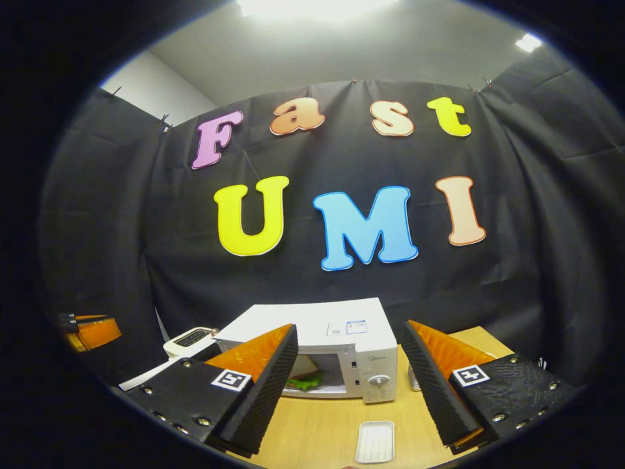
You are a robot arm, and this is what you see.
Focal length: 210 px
1. What's the depth to pixel [353, 375]?
[1] 167 cm [2] 78 cm [3] 36 cm [4] 358 cm
3
2. Depth difference? pixel [417, 96] vs. pixel [504, 309].
[1] 33 cm [2] 8 cm [3] 16 cm [4] 70 cm
3
3. What's the distance from my viewpoint to pixel [410, 278]?
[1] 32 cm [2] 69 cm
2
4. Estimate the camera's range to pixel [462, 232].
[1] 300 cm [2] 65 cm [3] 30 cm [4] 140 cm
2
